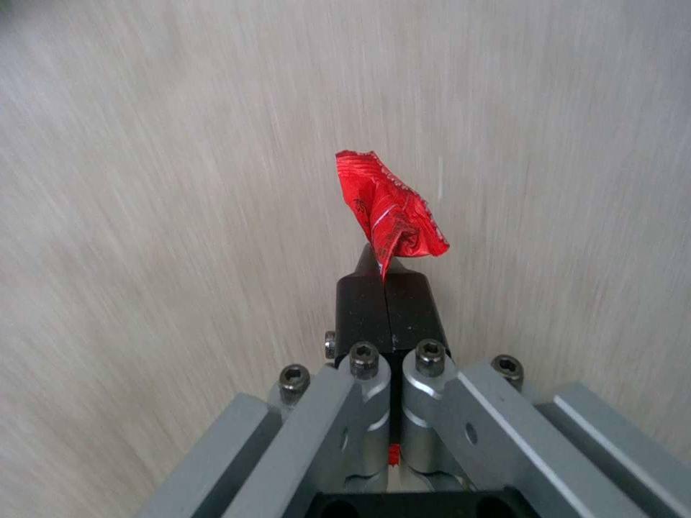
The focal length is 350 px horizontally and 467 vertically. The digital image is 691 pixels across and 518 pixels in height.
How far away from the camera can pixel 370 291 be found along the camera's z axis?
0.13m

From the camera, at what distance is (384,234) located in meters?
0.14
